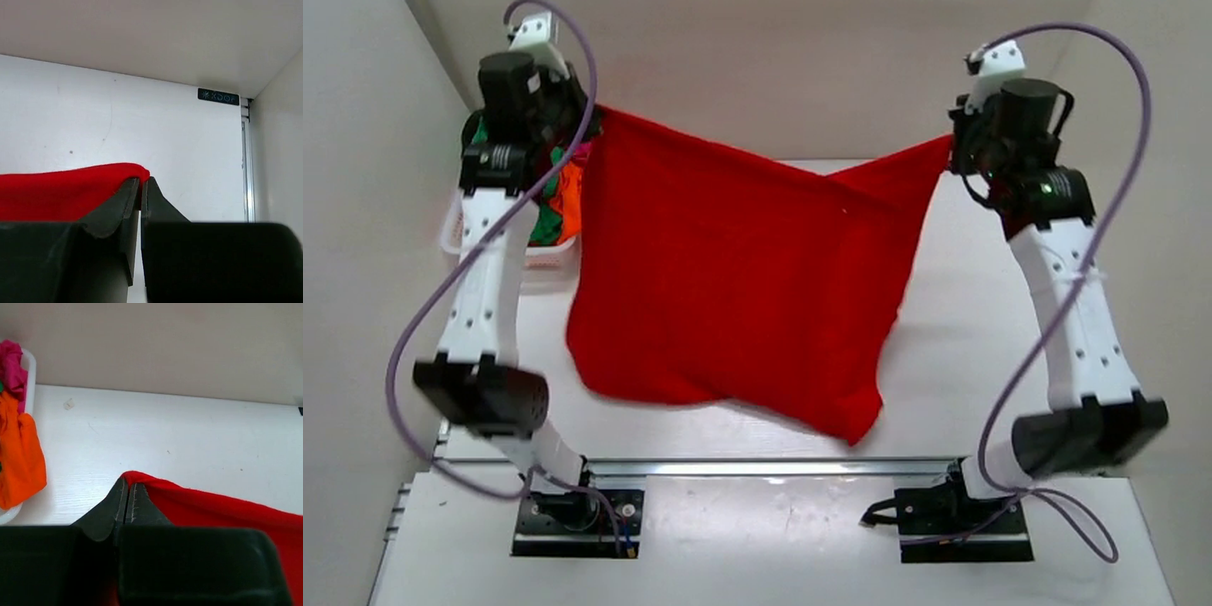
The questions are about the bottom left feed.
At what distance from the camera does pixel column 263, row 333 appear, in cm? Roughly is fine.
About 52 centimetres from the camera.
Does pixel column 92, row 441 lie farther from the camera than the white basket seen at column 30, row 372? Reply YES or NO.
YES
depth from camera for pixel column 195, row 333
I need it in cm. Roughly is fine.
50 centimetres, roughly.
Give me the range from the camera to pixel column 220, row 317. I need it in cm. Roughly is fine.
Maybe 47 centimetres.
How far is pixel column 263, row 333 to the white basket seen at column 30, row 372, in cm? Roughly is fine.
Straight line: 48 centimetres.
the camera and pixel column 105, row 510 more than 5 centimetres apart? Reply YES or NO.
YES
